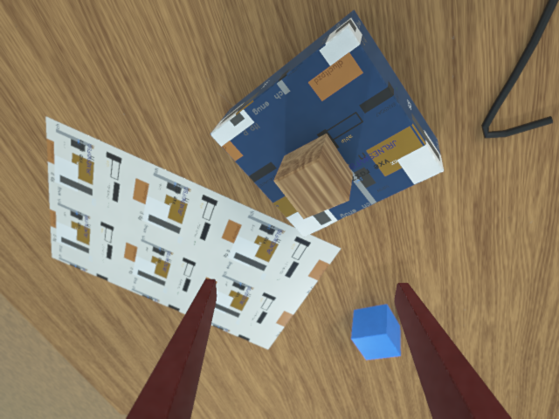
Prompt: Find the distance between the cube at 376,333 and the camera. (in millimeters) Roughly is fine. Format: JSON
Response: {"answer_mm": 378}

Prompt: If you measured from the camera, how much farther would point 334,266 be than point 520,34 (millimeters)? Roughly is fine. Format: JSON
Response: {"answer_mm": 152}

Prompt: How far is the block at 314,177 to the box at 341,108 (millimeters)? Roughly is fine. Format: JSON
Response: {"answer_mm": 46}

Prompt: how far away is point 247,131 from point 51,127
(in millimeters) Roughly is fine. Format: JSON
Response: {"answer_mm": 212}

